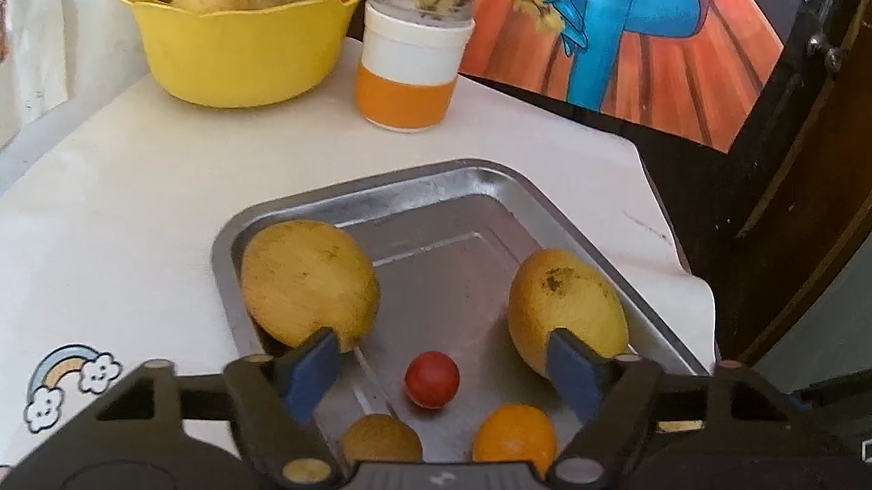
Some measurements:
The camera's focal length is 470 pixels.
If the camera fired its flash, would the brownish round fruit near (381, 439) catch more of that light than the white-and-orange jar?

yes

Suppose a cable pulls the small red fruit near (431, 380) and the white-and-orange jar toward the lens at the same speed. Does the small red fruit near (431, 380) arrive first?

yes

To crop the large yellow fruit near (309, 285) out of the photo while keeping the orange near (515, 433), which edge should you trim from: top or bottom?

top

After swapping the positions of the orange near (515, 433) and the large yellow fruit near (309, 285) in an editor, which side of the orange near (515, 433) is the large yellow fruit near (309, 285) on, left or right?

right

